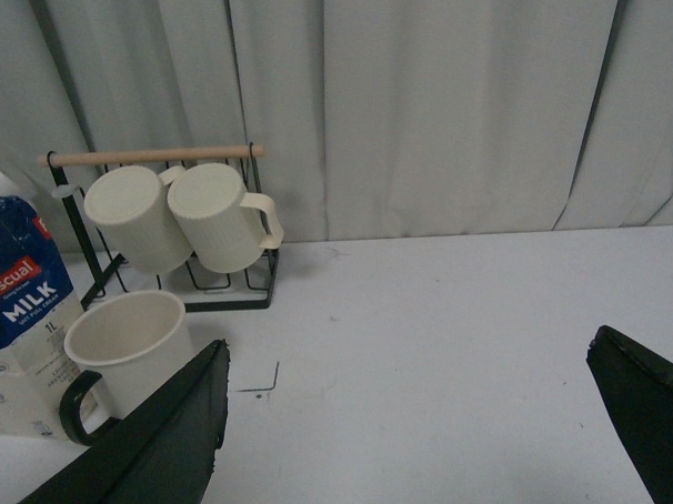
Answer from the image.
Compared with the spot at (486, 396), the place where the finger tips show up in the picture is higher.
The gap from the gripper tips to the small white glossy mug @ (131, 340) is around 40 centimetres.
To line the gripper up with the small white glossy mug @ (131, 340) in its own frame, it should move 22 centimetres to the left and 22 centimetres down.
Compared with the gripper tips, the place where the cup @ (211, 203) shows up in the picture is higher.
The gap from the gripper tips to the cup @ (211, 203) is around 36 centimetres.
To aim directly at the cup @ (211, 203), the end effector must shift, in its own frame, down.
